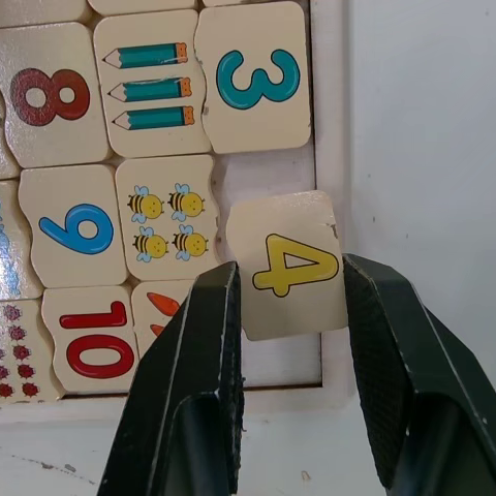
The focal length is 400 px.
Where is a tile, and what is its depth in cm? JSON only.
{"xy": [151, 74], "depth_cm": 10.3}
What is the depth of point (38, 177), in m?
0.11
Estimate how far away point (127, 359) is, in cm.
12.5
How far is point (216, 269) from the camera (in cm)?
9.4
